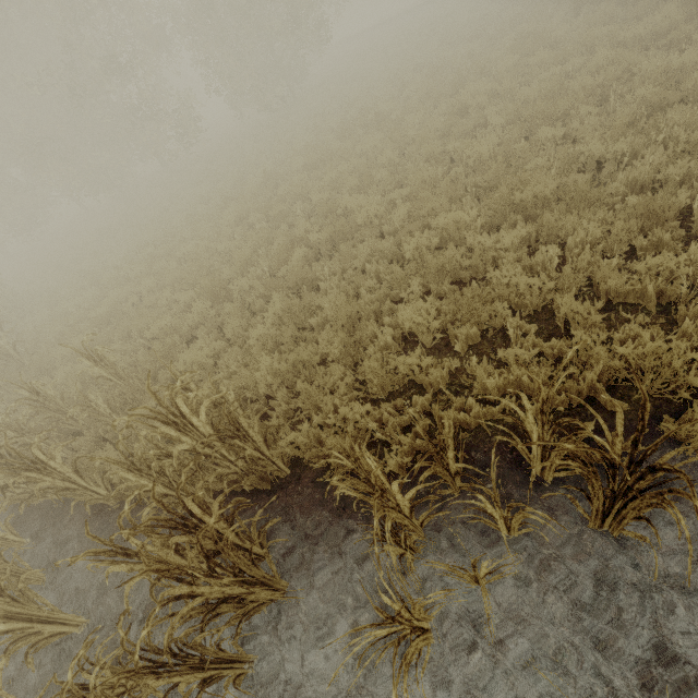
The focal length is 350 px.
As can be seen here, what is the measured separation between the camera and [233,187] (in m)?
15.8

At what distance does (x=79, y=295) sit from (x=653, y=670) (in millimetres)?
15724

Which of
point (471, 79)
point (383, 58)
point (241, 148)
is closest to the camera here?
point (471, 79)

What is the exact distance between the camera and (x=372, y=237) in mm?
7441

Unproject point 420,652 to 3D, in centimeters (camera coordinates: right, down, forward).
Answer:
(50, 213, 245)

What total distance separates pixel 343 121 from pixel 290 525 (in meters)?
14.9

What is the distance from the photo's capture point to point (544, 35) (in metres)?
11.8

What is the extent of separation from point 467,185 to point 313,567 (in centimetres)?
719

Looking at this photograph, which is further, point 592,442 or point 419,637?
point 592,442

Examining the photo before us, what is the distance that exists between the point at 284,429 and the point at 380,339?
1957mm

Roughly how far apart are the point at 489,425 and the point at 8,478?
6.78 metres

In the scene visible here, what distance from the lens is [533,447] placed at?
2.54 metres

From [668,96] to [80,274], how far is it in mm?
18050

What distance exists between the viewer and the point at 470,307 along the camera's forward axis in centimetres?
474

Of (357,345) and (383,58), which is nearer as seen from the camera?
(357,345)

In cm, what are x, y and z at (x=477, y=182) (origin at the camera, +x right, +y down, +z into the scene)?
(267, -346, 727)

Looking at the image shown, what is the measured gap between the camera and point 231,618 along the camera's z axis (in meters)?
3.00

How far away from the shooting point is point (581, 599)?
110 inches

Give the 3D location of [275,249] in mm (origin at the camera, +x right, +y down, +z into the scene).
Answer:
(-1760, -2386, 8344)

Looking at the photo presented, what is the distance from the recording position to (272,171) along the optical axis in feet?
47.5

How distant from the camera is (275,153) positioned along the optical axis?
51.3 feet

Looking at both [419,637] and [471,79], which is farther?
[471,79]

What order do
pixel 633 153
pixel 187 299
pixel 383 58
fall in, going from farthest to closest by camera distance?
pixel 383 58 > pixel 187 299 > pixel 633 153
